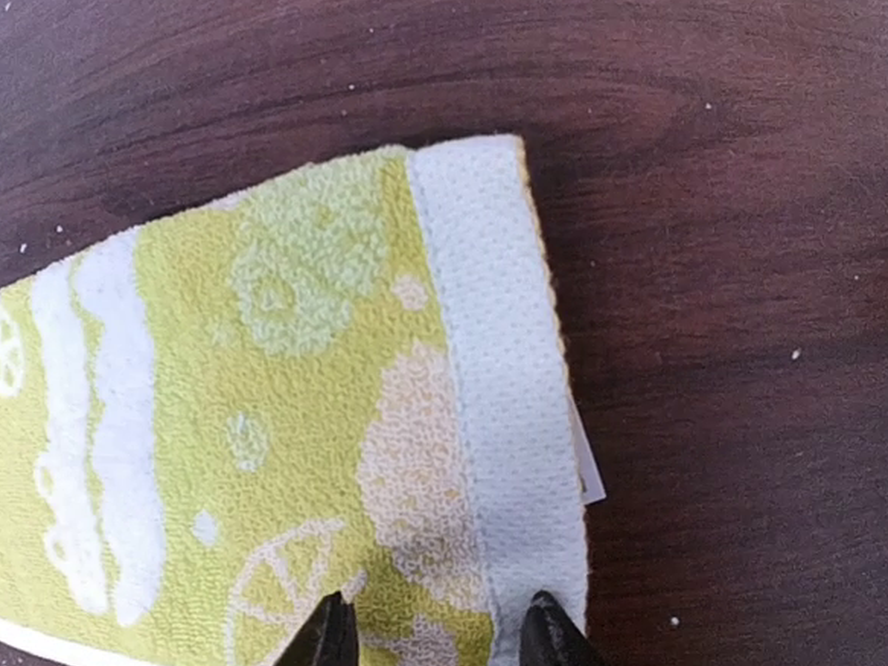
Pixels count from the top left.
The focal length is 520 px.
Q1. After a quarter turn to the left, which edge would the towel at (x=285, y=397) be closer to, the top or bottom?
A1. Bottom

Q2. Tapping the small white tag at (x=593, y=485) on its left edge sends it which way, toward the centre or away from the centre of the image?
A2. Away from the centre

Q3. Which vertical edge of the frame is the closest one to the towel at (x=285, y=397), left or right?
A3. Left

